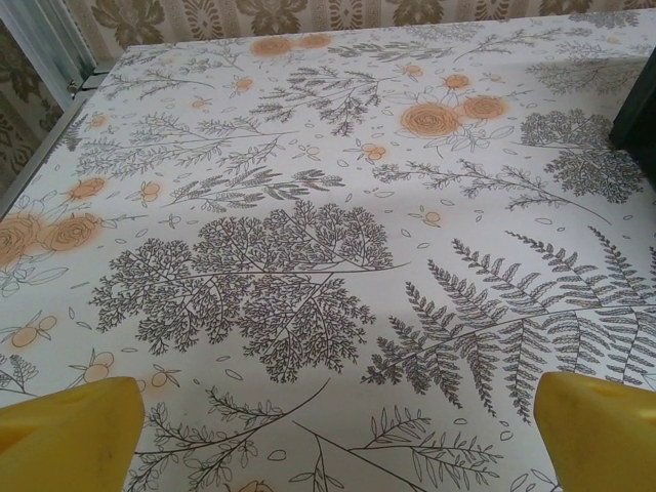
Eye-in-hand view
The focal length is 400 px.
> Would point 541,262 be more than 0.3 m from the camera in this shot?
No.
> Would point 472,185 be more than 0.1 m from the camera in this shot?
Yes.
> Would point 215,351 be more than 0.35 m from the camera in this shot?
No.
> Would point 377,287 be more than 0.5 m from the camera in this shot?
No.
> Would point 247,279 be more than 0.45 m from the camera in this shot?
No.
